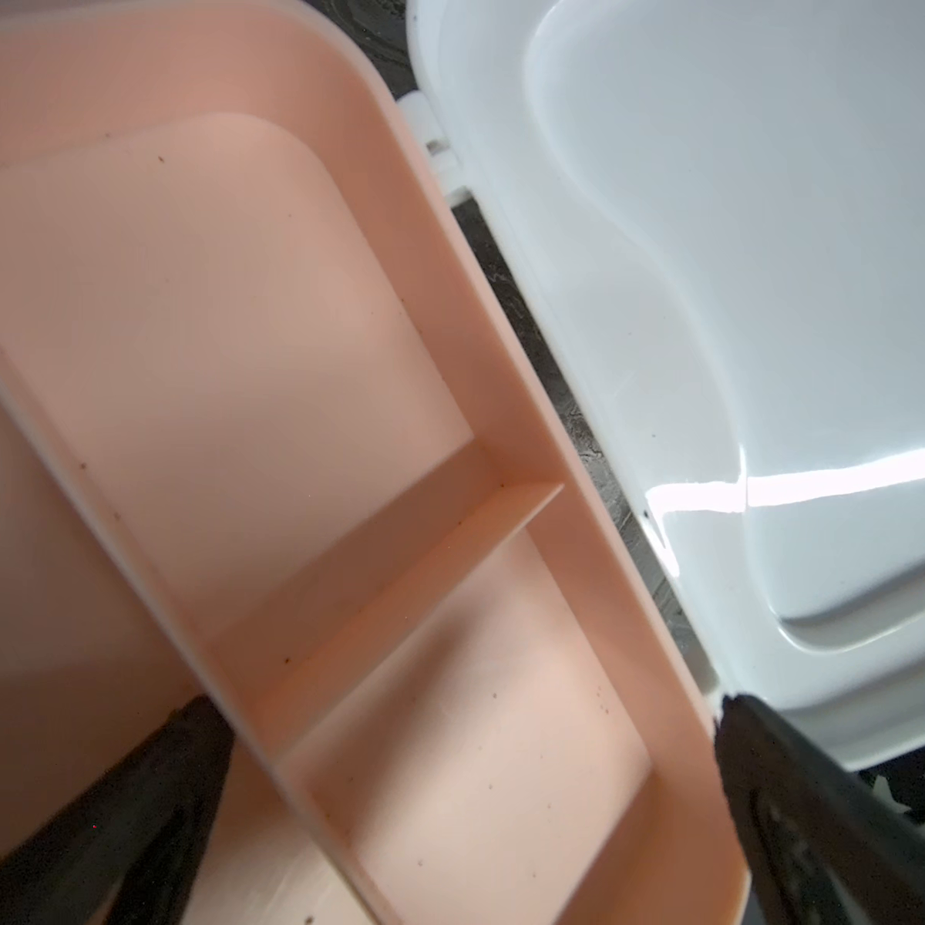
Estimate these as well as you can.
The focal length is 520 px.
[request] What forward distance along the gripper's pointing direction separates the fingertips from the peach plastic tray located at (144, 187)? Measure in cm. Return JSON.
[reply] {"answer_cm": 4.7}
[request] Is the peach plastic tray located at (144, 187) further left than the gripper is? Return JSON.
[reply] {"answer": true}
